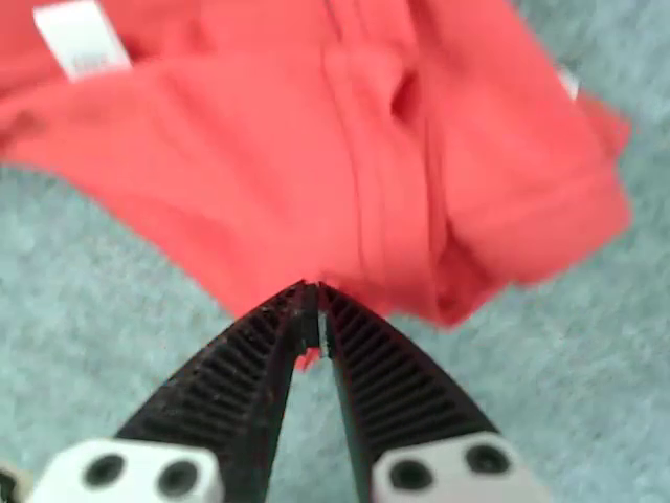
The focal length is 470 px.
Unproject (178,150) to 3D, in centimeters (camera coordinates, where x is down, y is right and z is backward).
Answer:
(-2.7, -4.3, -13.6)

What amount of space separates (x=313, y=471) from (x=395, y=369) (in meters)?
0.153

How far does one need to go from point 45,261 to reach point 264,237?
3.68 inches

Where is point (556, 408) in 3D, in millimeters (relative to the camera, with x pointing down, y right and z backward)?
(68, 94, -198)

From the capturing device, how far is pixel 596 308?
17.4cm

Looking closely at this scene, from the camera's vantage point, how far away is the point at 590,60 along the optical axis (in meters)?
0.135

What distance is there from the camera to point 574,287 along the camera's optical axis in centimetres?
17.0

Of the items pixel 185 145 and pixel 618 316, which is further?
pixel 618 316

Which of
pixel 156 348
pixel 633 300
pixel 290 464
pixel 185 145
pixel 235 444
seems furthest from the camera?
pixel 290 464

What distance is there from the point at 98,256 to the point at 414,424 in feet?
0.453

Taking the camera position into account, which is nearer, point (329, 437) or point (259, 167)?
point (259, 167)

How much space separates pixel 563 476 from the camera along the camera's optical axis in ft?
0.714

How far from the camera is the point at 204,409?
0.294 ft

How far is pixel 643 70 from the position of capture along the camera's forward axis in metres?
0.135

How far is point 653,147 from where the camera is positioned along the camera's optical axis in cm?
14.5

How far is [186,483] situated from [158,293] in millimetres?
117

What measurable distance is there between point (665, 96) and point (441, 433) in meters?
0.122

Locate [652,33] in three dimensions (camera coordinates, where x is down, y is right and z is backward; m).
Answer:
(-0.058, 0.089, -0.130)

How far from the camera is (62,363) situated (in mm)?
204

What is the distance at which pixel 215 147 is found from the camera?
0.135m

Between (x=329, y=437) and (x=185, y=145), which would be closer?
(x=185, y=145)

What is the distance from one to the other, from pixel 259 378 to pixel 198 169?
6.7 centimetres

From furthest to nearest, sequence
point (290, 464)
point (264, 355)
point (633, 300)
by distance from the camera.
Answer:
point (290, 464), point (633, 300), point (264, 355)
